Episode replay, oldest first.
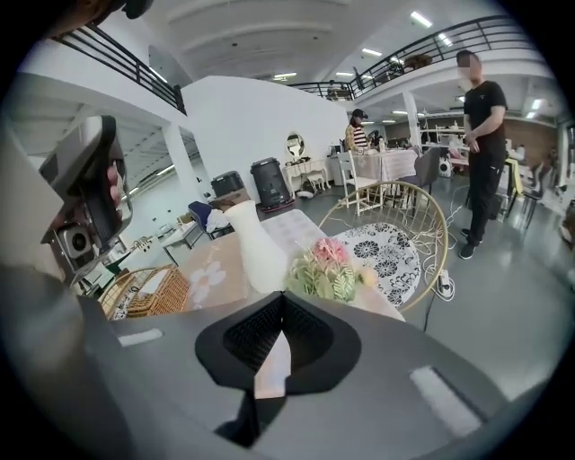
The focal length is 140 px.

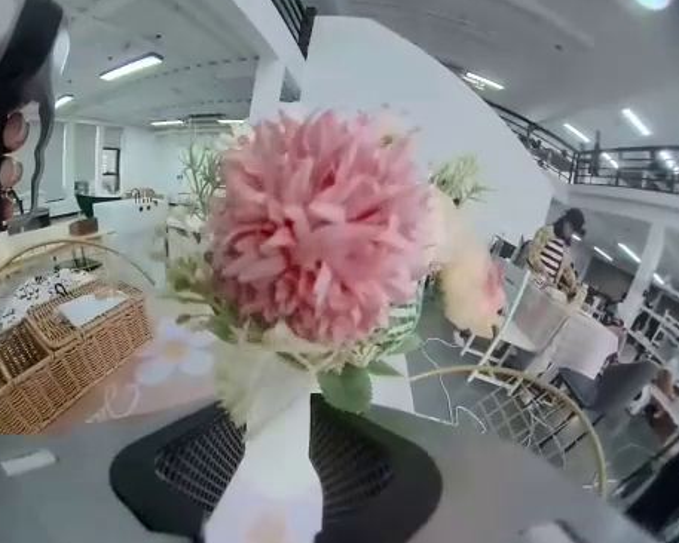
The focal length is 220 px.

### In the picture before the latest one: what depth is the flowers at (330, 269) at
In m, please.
I'd estimate 0.20 metres.

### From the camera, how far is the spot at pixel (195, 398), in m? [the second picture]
Roughly 0.25 metres from the viewpoint.

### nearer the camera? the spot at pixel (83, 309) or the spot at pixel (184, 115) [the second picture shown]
The spot at pixel (83, 309) is in front.

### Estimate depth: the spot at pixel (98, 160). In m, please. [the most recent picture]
It's roughly 3.63 metres from the lens.

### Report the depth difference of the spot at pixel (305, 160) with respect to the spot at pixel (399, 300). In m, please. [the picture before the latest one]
It's 2.61 metres deeper.

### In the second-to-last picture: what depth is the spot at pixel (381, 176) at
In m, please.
Estimated at 1.40 metres.

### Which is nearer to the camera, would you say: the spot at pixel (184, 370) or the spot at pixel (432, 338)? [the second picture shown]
The spot at pixel (184, 370) is closer to the camera.

